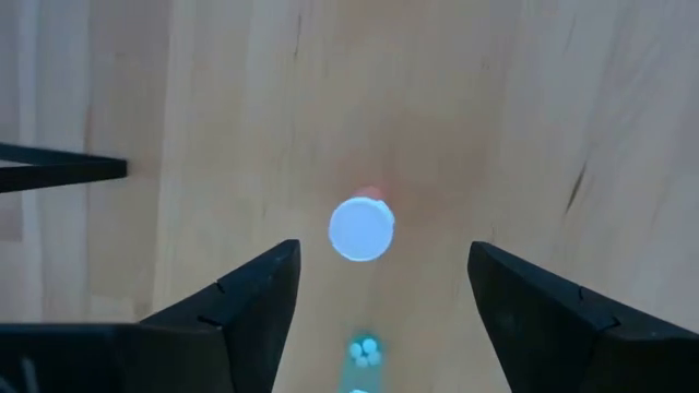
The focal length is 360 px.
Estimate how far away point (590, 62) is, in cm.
18.0
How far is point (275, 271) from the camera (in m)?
0.082
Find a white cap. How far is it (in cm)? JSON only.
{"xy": [363, 228], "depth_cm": 14.3}
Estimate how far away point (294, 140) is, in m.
0.203
